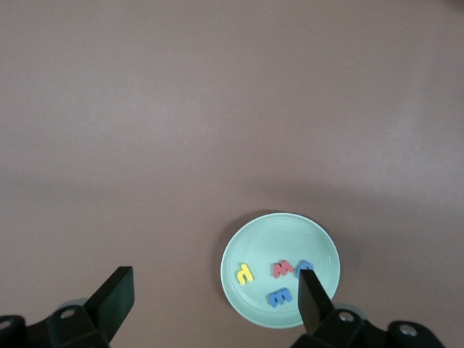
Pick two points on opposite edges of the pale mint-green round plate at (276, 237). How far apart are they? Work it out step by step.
Real size ≈ 19.8 cm
Opposite edges: (233, 308), (324, 230)
Apparent size = √((324 − 233)² + (308 − 230)²) = 120 px
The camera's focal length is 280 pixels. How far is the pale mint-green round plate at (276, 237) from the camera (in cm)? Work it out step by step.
Distance from the camera = focal length × real size / apparent size = 280 × 19.8 / 120 = 46.2 cm
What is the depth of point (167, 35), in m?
0.45
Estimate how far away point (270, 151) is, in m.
0.47
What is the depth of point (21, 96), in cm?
46.0
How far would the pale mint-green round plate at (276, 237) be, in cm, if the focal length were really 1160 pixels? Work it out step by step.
Distance from the camera = focal length × real size / apparent size = 1160 × 19.8 / 120 = 191.4 cm
